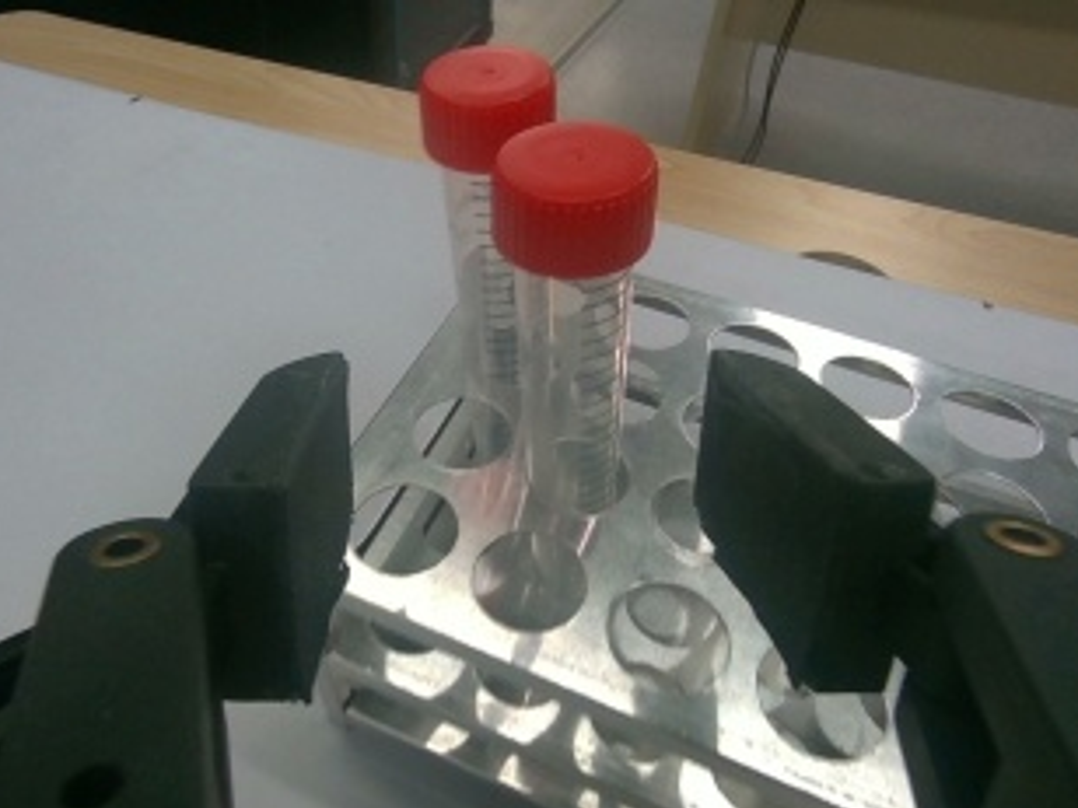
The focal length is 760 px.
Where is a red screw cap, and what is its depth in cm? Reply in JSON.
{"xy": [491, 82], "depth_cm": 11.1}
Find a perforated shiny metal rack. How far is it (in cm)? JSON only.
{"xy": [551, 652], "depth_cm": 11.6}
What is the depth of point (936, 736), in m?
0.067
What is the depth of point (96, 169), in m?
0.341
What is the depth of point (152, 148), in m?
0.354
